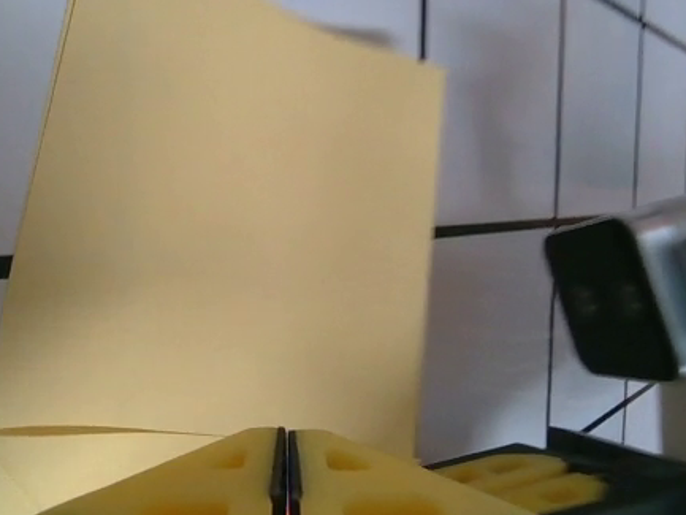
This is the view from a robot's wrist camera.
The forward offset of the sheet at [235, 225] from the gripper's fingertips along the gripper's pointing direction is 56 millimeters.
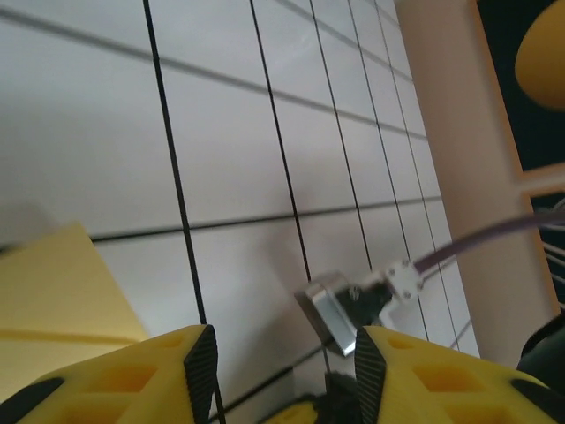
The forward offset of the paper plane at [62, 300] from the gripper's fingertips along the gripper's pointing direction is 41 millimeters.
